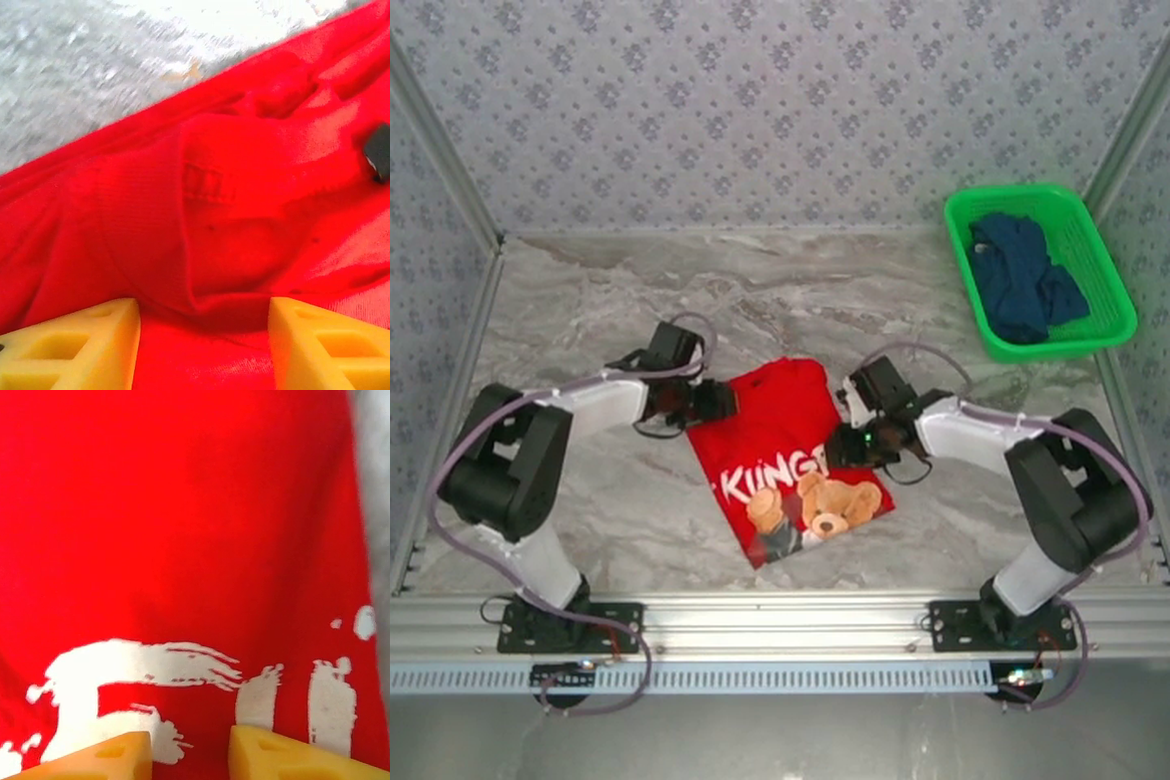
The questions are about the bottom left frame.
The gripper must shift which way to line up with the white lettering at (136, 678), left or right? left
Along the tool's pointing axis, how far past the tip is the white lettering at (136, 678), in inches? About 0.3 in, forward only.
